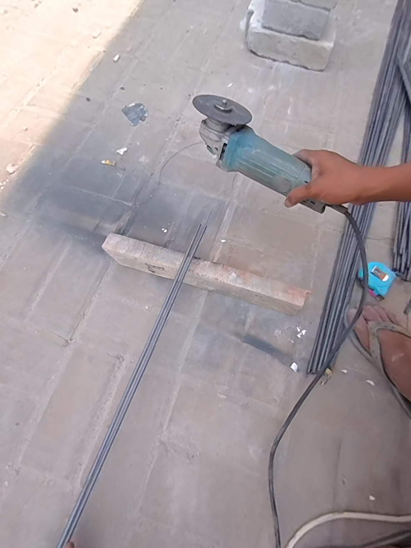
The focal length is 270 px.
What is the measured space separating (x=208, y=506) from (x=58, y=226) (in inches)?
24.45

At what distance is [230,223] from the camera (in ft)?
2.11

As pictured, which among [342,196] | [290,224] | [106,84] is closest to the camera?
[342,196]

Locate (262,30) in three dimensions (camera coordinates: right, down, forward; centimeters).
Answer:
(18.0, -77.0, 83.9)

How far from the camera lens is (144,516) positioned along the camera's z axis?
0.43 m

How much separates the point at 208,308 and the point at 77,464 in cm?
34.9

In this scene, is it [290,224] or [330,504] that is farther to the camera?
[290,224]

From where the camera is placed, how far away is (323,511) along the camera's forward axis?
435 mm

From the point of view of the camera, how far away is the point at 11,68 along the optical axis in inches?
31.73

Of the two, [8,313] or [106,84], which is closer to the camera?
[8,313]

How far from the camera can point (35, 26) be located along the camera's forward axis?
91.4 centimetres

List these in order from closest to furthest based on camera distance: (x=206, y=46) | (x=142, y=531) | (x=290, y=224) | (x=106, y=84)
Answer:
(x=142, y=531) → (x=290, y=224) → (x=106, y=84) → (x=206, y=46)

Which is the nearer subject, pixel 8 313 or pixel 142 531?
pixel 142 531

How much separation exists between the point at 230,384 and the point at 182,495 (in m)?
0.19

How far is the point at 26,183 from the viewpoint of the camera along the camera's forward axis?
65.1 centimetres

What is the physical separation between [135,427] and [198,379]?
0.451ft

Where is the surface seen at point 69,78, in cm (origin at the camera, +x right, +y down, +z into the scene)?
(-41.0, -58.8, 79.8)

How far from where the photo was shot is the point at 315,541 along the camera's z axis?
0.42 meters

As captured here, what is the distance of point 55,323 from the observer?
526 millimetres

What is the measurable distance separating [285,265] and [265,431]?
13.21 inches

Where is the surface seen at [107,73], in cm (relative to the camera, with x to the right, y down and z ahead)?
(-30.2, -61.8, 81.7)

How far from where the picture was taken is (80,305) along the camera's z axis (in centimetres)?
54.1

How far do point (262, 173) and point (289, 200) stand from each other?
6.3 cm
